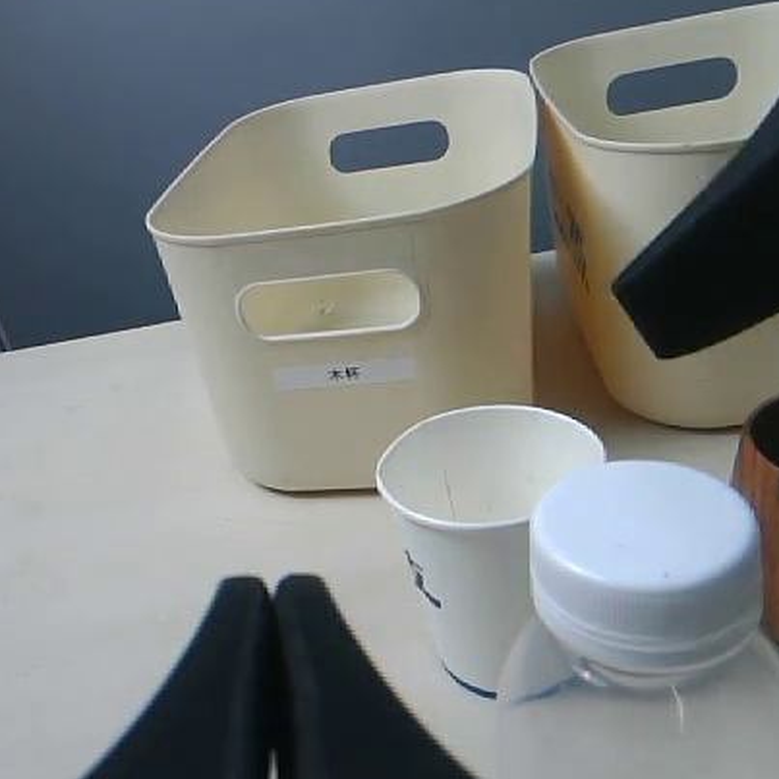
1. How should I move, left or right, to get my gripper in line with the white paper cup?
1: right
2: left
1
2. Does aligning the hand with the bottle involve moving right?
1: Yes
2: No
1
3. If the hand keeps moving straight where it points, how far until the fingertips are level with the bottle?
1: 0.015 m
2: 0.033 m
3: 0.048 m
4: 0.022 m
3
